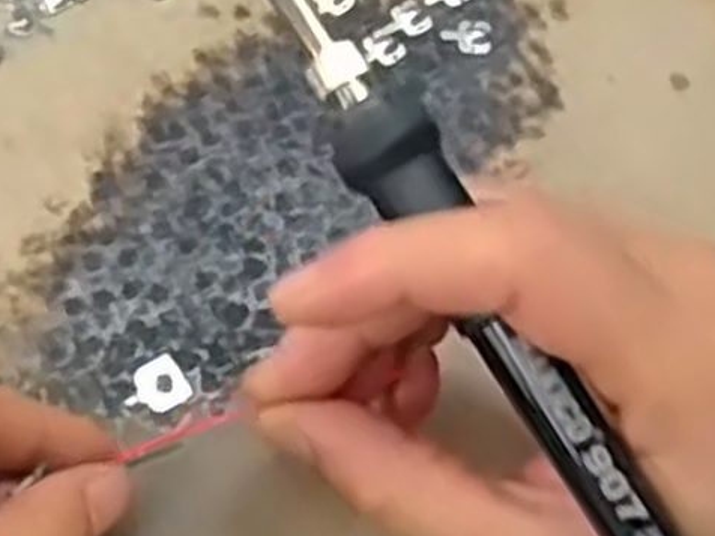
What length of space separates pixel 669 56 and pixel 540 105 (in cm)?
5.1

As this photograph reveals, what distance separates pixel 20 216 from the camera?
13.18 inches

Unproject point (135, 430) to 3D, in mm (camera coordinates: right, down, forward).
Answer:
(-58, 42, 314)

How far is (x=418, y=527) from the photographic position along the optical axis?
0.260 m

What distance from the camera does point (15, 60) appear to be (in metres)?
0.360

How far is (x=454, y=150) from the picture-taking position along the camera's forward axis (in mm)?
368

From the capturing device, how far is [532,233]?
22.5 cm

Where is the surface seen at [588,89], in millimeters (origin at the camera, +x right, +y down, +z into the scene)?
(72, -57, 385)

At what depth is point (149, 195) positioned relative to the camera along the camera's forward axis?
0.346 metres

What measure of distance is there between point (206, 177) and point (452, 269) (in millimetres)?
144

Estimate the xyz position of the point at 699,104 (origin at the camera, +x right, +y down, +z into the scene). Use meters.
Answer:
(0.108, -0.053, 0.394)

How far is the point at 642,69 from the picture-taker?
39.5 centimetres

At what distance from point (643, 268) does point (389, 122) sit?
0.057 m

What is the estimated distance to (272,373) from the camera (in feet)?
0.880

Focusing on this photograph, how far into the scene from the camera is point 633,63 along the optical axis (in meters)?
0.394
